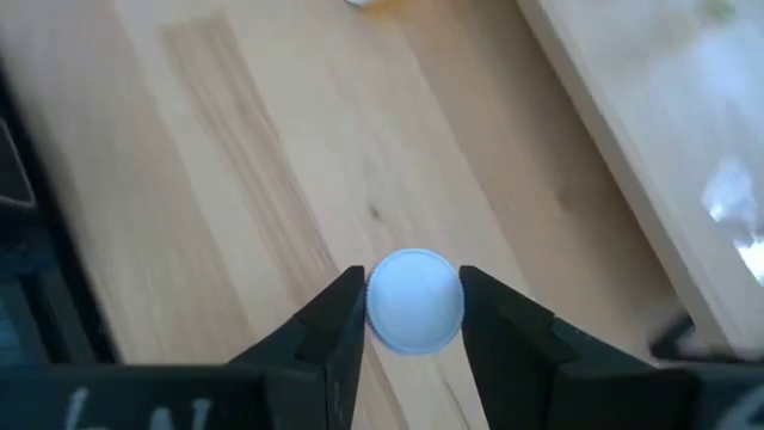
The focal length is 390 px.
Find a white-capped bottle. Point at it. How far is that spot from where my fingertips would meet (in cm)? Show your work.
Where the fingertips would meet: pixel (418, 282), depth ≈ 10.9 cm
White-capped bottle: pixel (413, 302), depth ≈ 9.8 cm
Forward = object depth - fingertip depth = 9.8 - 10.9 = -1.1 cm
Right of the fingertips ≈ -0.2 cm
Down from the fingertips ≈ 0.3 cm
Distance = √(forward² + right² + down²) = √((-1.1)² + (-0.2)² + 0.3²) = 1.2 cm
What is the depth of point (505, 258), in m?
0.22
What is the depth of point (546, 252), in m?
0.23
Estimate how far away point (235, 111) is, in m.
0.20
